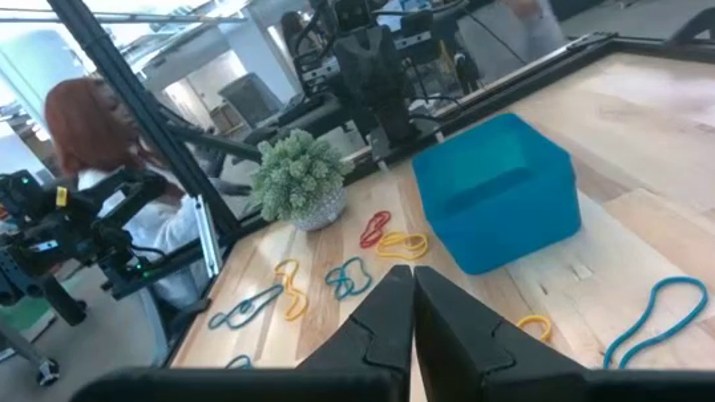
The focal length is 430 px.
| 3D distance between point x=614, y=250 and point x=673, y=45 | 38.8 cm |
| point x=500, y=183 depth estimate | 48.5 cm |
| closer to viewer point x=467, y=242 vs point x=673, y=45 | Point x=467, y=242 |
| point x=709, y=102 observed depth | 42.7 cm |
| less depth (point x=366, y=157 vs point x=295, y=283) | Point x=295, y=283 |
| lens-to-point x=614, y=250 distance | 32.1 cm |
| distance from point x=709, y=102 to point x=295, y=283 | 49.3 cm |
